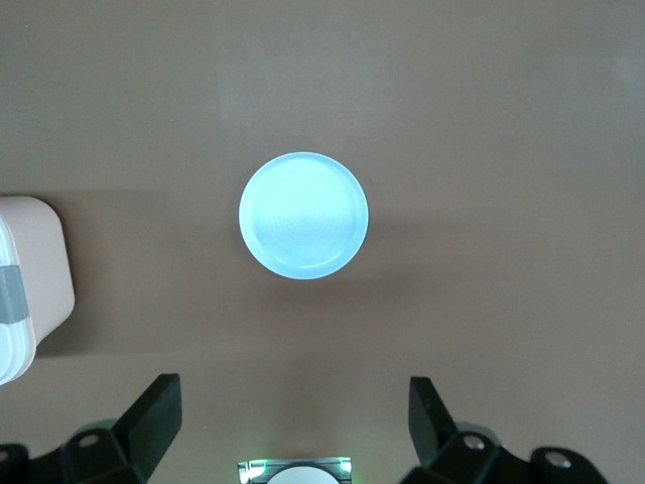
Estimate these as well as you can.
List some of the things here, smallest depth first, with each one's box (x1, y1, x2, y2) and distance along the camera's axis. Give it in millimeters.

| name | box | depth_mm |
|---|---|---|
| light blue round lid | [0, 217, 35, 385] | 445 |
| white plastic container | [0, 197, 75, 385] | 473 |
| light blue round lid | [239, 152, 369, 279] | 570 |

